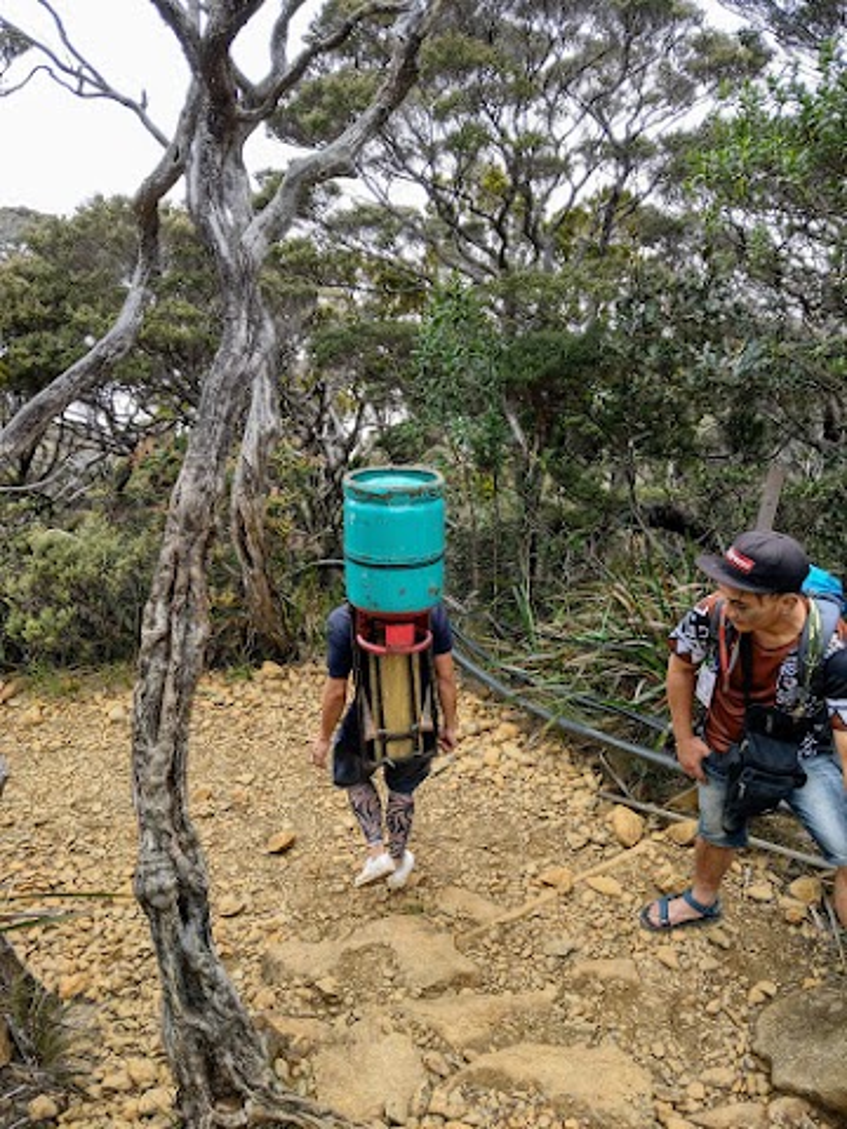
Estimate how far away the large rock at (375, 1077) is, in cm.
217.8
